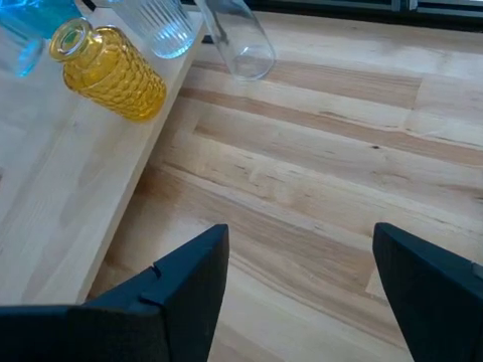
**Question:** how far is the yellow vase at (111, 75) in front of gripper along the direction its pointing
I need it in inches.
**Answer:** 8.5 inches.

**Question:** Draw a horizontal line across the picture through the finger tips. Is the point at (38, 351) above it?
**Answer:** No.

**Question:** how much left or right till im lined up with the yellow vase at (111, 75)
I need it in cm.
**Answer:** Left by 16.1 centimeters.

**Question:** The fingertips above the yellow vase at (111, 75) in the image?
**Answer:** No.

